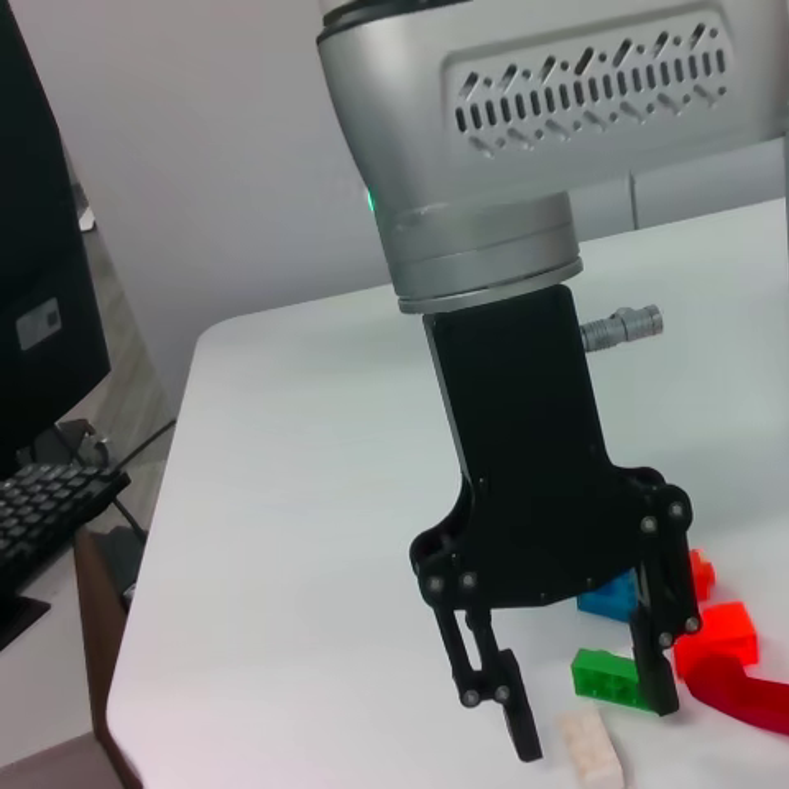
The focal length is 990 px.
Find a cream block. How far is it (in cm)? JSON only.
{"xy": [590, 755], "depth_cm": 35.5}
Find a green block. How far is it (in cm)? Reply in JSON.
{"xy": [612, 674], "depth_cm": 36.5}
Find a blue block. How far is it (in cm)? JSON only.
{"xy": [617, 600], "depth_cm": 40.8}
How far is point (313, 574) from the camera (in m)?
0.468
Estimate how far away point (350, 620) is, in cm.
43.6
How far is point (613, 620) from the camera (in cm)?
41.0
